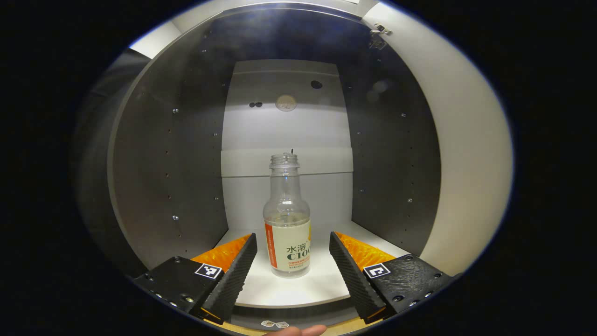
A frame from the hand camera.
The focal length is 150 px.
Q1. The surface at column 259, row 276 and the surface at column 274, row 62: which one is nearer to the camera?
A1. When the surface at column 259, row 276 and the surface at column 274, row 62 are compared by distance to the camera, the closer is the surface at column 259, row 276.

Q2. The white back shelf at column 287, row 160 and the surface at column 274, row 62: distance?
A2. As the crow flies, the white back shelf at column 287, row 160 to the surface at column 274, row 62 is 17.0 inches.

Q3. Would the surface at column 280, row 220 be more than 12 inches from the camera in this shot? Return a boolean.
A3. False

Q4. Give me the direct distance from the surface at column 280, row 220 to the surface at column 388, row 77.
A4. The vector from the surface at column 280, row 220 to the surface at column 388, row 77 has a length of 13.1 inches.

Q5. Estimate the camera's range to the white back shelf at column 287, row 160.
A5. Relative to the camera, the white back shelf at column 287, row 160 sits at a depth of 7.2 inches.

